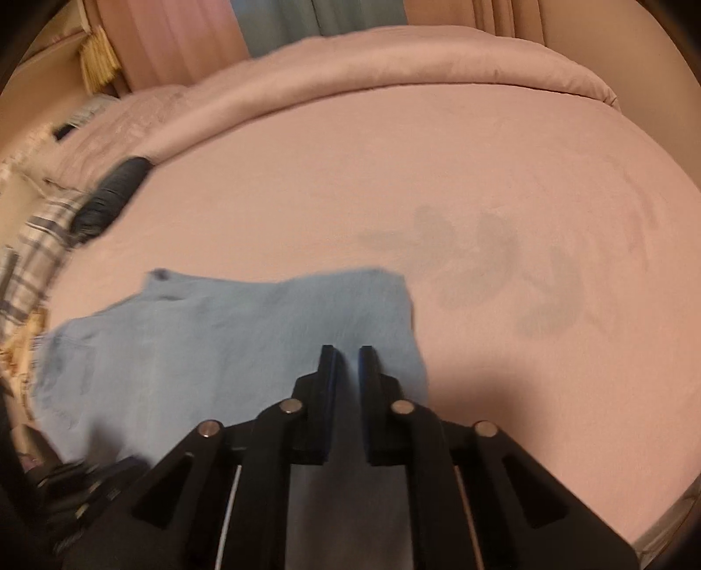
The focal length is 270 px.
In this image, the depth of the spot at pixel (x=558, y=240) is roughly 0.146 meters.
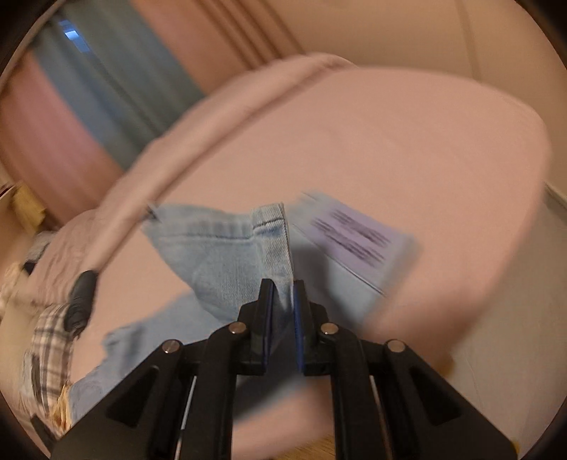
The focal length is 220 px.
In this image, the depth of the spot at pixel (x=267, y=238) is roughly 0.150 meters.
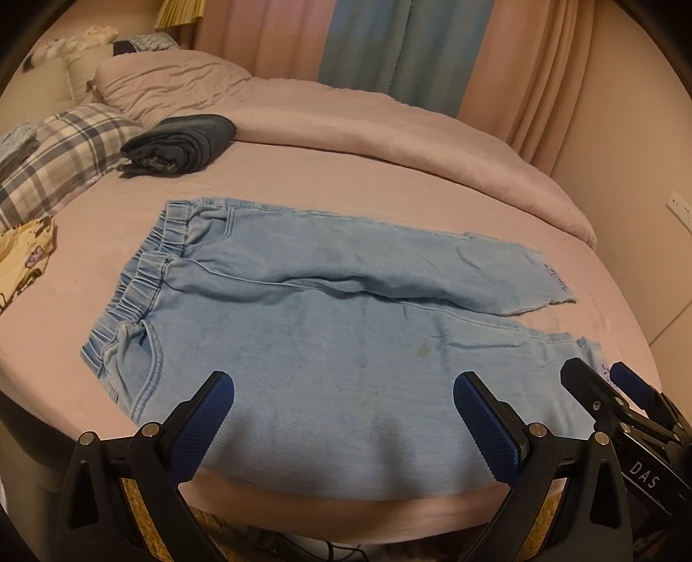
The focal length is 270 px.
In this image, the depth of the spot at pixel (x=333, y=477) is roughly 0.149 meters.
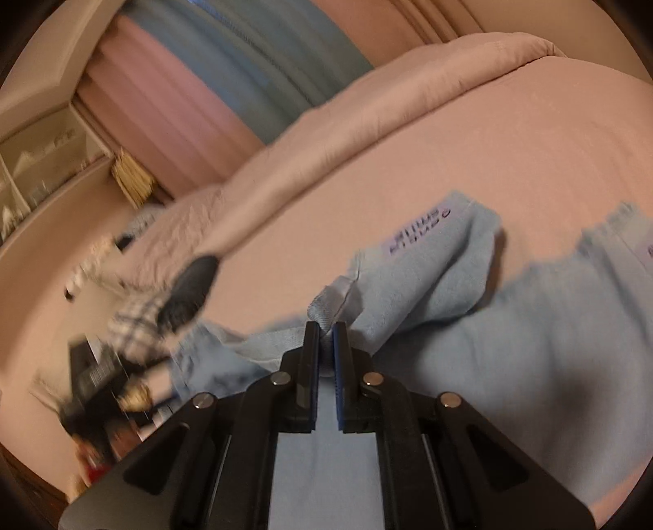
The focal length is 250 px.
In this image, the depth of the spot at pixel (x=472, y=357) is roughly 0.119 meters.
